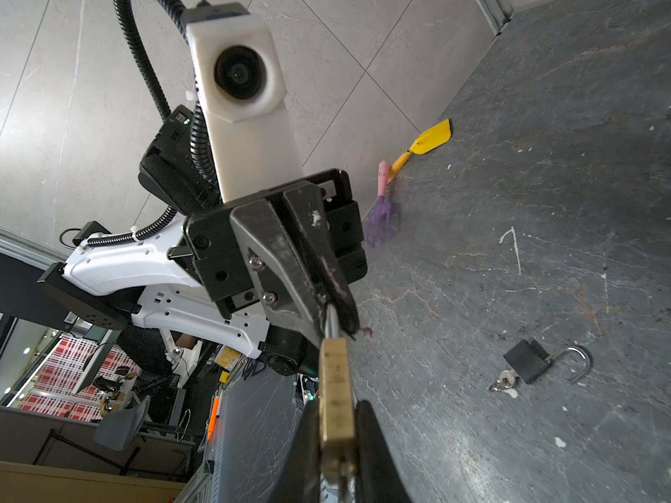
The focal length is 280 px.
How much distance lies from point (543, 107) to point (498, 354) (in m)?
0.356

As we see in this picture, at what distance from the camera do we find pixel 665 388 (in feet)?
0.702

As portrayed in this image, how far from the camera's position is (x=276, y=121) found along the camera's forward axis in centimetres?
14.1

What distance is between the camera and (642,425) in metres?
0.215

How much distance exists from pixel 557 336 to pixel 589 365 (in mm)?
34

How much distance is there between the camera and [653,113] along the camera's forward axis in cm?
30.5

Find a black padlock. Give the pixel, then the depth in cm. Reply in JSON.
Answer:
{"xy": [528, 361], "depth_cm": 28.3}

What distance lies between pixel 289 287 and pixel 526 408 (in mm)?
294

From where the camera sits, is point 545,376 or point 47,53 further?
point 47,53

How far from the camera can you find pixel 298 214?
13.7cm

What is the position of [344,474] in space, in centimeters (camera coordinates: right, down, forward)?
(0.2, 4.9, 6.7)

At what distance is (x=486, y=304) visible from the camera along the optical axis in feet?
1.166

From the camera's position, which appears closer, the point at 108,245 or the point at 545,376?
the point at 545,376

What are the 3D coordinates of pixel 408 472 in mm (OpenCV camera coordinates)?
(89, 250, 338)

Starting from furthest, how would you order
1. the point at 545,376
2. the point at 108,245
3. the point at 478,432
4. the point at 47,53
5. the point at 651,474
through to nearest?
the point at 47,53 → the point at 108,245 → the point at 478,432 → the point at 545,376 → the point at 651,474

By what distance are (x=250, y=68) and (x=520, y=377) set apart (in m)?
0.347

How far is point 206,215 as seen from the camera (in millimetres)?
143

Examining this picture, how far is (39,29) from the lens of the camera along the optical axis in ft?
1.625
